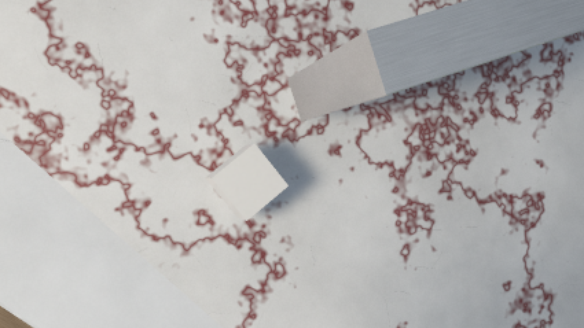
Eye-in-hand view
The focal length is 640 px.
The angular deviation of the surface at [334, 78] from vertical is 0°.
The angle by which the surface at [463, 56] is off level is 0°.
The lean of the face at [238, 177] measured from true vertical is 90°.
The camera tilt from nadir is 14°.
